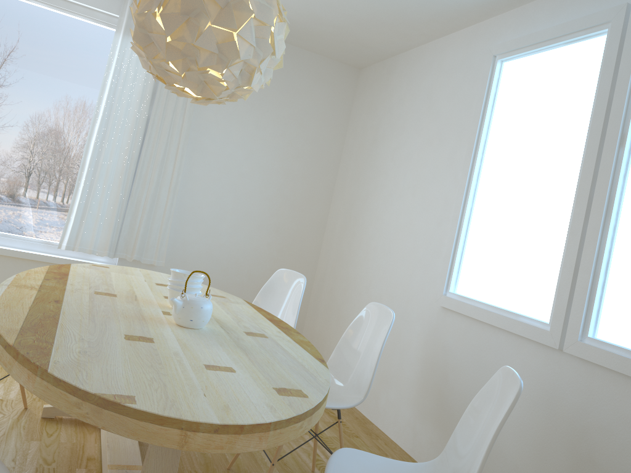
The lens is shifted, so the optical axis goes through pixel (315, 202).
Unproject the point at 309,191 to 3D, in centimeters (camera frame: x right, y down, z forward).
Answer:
(-5, -10, 492)

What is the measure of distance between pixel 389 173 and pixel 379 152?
0.98 ft

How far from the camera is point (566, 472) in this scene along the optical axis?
226 centimetres

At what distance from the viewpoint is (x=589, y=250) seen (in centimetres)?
234

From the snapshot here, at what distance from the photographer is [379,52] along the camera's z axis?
4.48m

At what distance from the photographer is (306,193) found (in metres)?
4.91

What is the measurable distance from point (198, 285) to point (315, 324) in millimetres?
2588

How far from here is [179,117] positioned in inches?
173

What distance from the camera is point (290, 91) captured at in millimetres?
4811

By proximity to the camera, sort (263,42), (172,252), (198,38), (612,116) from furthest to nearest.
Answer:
1. (172,252)
2. (612,116)
3. (263,42)
4. (198,38)

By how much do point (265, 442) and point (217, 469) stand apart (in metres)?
1.45

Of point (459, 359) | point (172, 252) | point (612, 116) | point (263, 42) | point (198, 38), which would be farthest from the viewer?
point (172, 252)

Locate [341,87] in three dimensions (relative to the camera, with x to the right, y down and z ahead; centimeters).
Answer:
(23, -105, 499)

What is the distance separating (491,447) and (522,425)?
120cm

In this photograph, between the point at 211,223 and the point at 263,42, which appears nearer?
the point at 263,42

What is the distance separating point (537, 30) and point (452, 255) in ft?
4.40

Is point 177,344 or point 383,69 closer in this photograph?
point 177,344

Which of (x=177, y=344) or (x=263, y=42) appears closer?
(x=177, y=344)

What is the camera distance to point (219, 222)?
15.2ft

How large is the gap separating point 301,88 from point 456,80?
5.38ft

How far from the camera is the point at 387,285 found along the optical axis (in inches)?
151

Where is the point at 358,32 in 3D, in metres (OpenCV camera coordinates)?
(0.33, -1.29, 4.16)

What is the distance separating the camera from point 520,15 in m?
3.16
